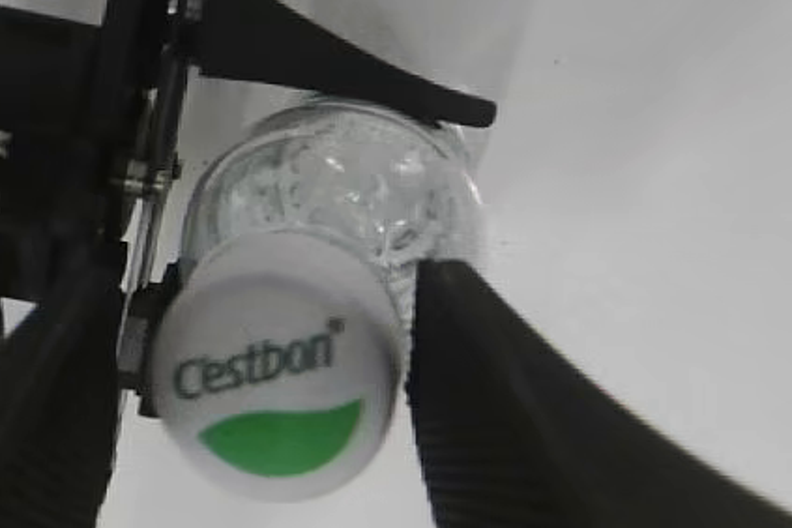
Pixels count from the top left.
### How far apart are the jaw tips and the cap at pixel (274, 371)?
13 mm

